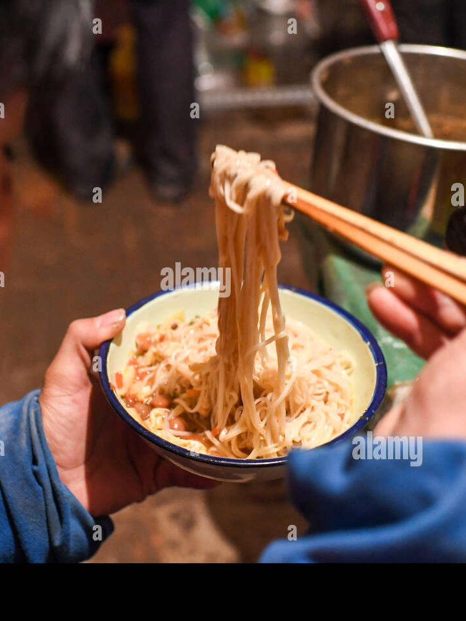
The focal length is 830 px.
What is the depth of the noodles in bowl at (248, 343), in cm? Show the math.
Opposite edges: (226, 147), (226, 458)
Real size: about 21.7 cm
Size in the image = 458 - 147 = 311 px
Distance from the camera = focal length * real size / size in the image = 830 * 21.7 / 311 = 57.9 cm
